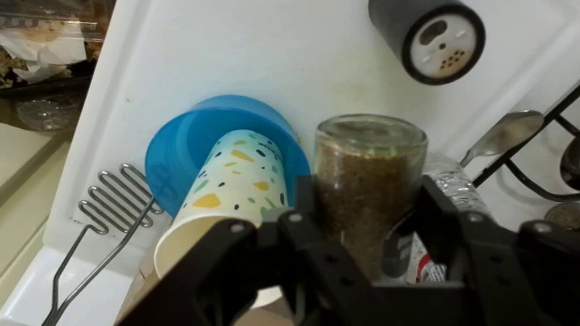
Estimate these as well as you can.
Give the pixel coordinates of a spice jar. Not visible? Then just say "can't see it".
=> <367, 179>
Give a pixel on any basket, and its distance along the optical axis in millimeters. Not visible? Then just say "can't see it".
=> can't see it
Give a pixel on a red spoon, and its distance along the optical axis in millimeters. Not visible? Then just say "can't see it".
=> can't see it
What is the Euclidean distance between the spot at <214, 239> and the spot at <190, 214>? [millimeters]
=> 101mm
